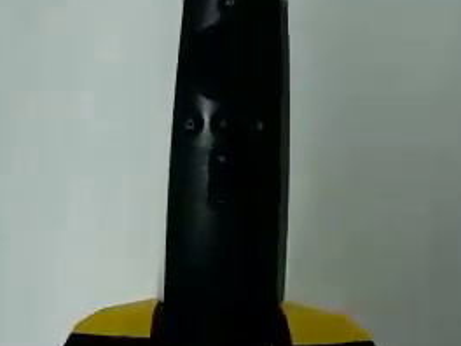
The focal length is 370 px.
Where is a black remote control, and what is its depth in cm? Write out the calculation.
Pixel: (227, 182)
Endpoints: (169, 163), (284, 169)
Span in pixels = sqrt((284 - 169)^2 + (169 - 163)^2) = 115 px
Actual span: about 3.7 cm
Depth = focal length * actual span / span in pixels = 370 * 3.7 / 115 = 11.9 cm
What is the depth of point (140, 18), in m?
0.149
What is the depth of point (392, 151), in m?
0.133
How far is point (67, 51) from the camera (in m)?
0.147
